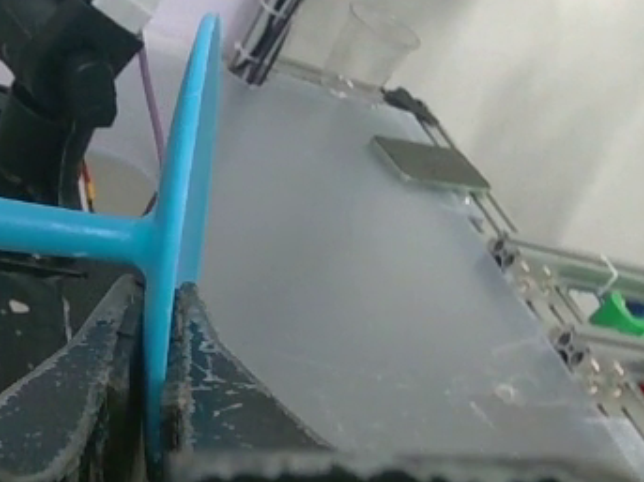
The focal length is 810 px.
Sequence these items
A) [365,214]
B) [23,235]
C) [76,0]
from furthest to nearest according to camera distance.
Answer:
[365,214] > [76,0] > [23,235]

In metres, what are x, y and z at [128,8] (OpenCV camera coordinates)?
(-0.113, -0.136, 0.455)

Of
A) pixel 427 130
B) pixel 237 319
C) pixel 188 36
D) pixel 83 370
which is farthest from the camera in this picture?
pixel 427 130

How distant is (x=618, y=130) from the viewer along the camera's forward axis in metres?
1.505

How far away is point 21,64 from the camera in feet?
1.485

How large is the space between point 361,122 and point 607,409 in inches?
15.01

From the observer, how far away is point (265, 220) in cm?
65.4

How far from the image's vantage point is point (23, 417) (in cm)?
8.2

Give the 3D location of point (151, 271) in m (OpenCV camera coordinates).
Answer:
(-0.028, 0.005, 0.131)

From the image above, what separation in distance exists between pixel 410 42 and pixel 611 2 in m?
0.550

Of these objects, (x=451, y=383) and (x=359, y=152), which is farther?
(x=359, y=152)

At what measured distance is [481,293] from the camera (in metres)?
0.746

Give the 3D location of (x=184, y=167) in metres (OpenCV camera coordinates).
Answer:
(-0.023, -0.012, 0.134)

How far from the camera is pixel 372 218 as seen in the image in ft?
2.460

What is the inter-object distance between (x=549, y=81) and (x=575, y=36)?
3.15 inches

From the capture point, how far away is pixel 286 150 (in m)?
0.764

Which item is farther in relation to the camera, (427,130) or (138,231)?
(427,130)

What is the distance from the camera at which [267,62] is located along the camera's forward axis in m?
0.838

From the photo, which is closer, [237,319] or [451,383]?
[237,319]

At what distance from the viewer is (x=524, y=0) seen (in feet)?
3.990

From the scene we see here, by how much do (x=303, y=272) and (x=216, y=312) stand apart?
106mm

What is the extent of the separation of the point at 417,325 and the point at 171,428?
0.578 m

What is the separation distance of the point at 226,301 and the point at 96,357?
0.450 metres
